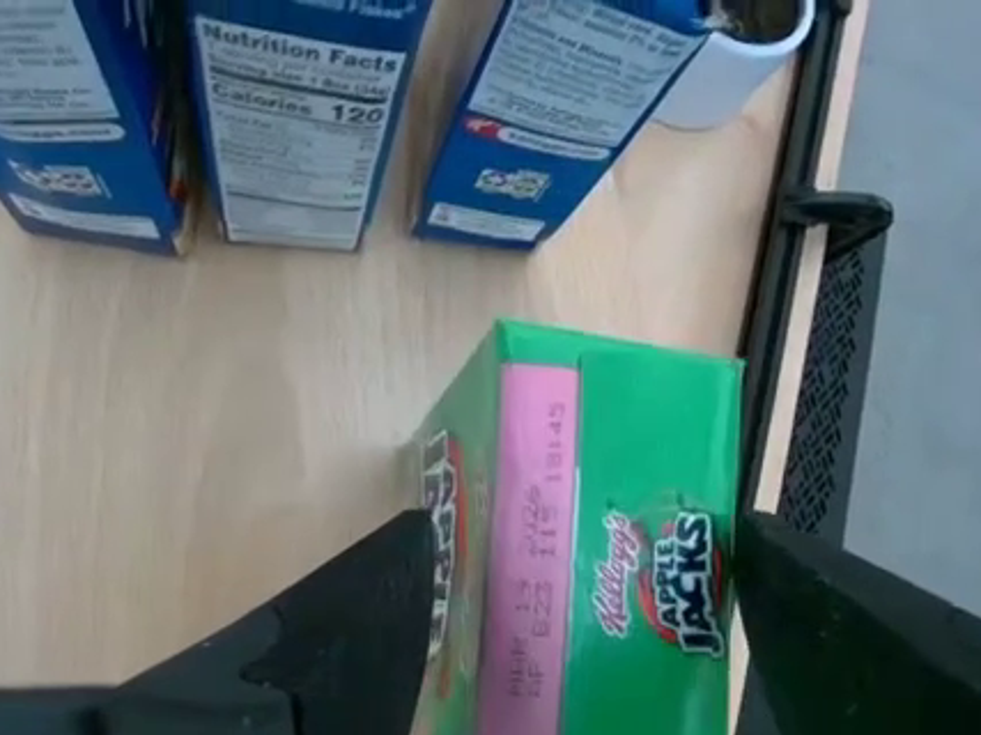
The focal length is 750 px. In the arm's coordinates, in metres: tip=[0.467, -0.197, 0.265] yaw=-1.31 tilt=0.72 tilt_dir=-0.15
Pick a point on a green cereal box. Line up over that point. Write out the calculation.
Green cereal box: pixel (582, 575)
Spot straight below the gripper: (587, 543)
Gap right in the image ≈ -0.005 m
Gap up in the image ≈ -0.005 m
Image right, in the arm's axes = (cos(yaw), sin(yaw)) = (cos(-1.31), sin(-1.31)) = (0.258, -0.966)
Image up, in the arm's axes = (-sin(yaw), cos(yaw)) = (0.966, 0.258)
Move = gap right * image right + gap up * image up = -0.005 * (0.258, -0.966) + (-0.005) * (0.966, 0.258) = (-0.006, 0.004) m
Goal = tip + move = (0.467, -0.197) + (-0.006, 0.004) = (0.461, -0.193) m
Distance to move = sqrt((-0.006)^2 + 0.004^2) = 0.007 m
Lined up before the move (within 0.02 m)? 0.007 < 0.02, so yes
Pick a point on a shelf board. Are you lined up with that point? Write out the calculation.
Shelf board: pixel (120, 460)
Spot straight below the gripper: (587, 543)
Gap right in the image ≈ -0.082 m
Gap up in the image ≈ 0.031 m
Image right, in the arm's axes = (cos(yaw), sin(yaw)) = (cos(-1.31), sin(-1.31)) = (0.258, -0.966)
Image up, in the arm's axes = (-sin(yaw), cos(yaw)) = (0.966, 0.258)
Move = gap right * image right + gap up * image up = -0.082 * (0.258, -0.966) + 0.031 * (0.966, 0.258) = (0.009, 0.087) m
Goal = tip + move = (0.467, -0.197) + (0.009, 0.087) = (0.476, -0.110) m
Distance to move = sqrt(0.009^2 + 0.087^2) = 0.087 m
Lined up (within 0.02 m)? 0.087 >= 0.02, so no
